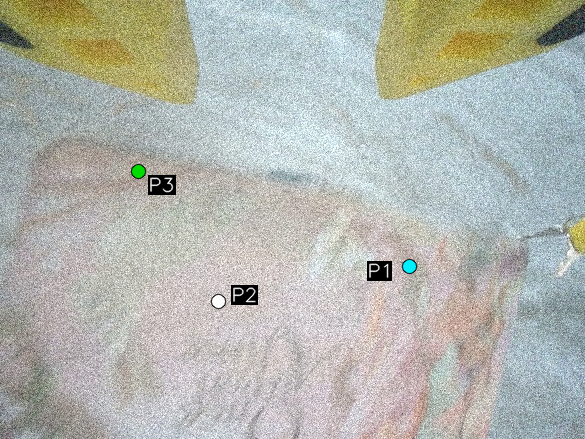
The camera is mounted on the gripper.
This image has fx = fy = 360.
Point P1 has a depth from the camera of eighteen centimetres.
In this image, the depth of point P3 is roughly thirteen centimetres.
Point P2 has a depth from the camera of fifteen centimetres.
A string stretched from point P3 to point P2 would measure six centimetres.
